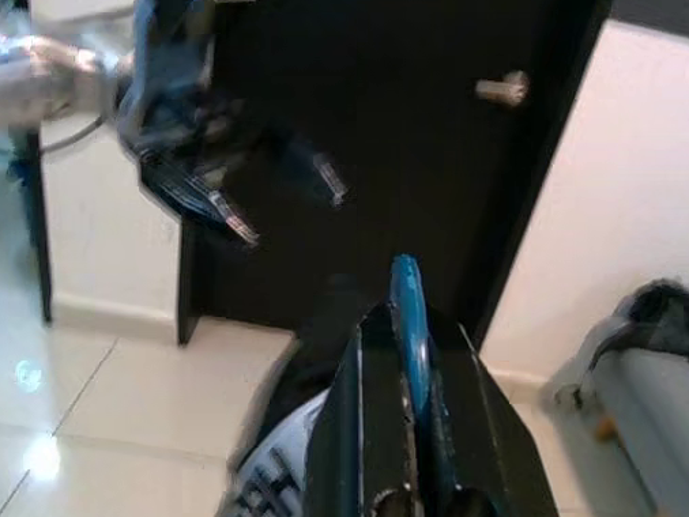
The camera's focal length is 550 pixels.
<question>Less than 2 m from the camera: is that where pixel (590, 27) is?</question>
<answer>Yes</answer>
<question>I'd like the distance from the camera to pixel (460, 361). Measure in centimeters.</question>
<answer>Approx. 8.5 cm</answer>
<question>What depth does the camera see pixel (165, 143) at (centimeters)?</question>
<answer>Approx. 31.8 cm</answer>
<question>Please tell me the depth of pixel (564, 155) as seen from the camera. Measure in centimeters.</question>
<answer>Approx. 114.0 cm</answer>
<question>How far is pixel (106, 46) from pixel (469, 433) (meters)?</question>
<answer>Approx. 0.360 m</answer>
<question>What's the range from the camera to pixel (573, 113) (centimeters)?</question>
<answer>Approx. 110.1 cm</answer>
